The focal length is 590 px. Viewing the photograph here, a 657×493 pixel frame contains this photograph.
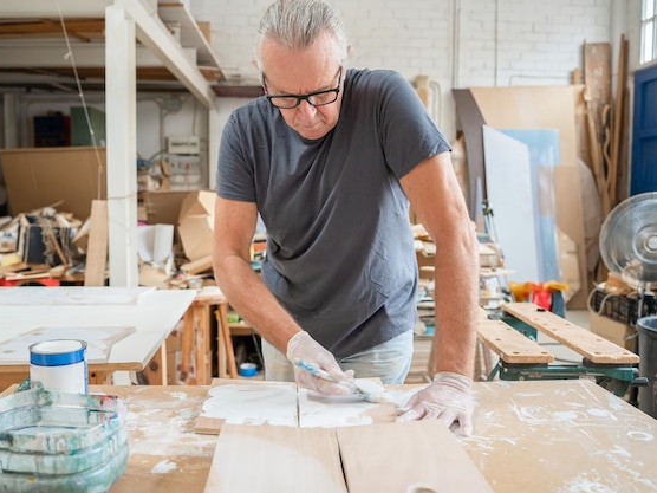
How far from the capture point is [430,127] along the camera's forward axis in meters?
1.41

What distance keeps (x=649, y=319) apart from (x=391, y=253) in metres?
2.43

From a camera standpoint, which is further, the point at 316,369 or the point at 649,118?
the point at 649,118

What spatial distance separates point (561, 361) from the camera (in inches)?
156

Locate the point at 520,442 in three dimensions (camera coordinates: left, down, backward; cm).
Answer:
(-36, 37, -112)

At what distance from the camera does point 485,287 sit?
4.00 meters

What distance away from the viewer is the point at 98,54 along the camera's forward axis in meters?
4.49

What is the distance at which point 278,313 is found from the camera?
153 cm

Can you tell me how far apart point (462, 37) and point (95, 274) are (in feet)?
16.2

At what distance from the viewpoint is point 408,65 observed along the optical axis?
658 centimetres

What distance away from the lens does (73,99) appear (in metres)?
6.42

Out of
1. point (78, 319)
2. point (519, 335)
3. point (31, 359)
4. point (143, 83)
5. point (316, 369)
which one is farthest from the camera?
point (143, 83)

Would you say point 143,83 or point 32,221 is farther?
point 143,83

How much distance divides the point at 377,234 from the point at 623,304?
3384mm

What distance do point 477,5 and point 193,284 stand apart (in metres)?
4.65

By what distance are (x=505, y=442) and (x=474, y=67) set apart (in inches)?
241

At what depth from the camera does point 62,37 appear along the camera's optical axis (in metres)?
4.29

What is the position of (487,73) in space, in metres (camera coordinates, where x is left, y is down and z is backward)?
(-1.77, -1.92, -6.65)

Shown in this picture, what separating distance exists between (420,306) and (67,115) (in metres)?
4.60

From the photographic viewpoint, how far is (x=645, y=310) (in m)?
3.95

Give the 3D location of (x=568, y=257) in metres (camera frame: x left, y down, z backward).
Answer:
(-2.56, 0.11, -6.39)

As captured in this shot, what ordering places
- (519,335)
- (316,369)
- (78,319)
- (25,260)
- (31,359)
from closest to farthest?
1. (31,359)
2. (316,369)
3. (78,319)
4. (519,335)
5. (25,260)

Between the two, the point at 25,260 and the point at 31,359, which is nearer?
the point at 31,359
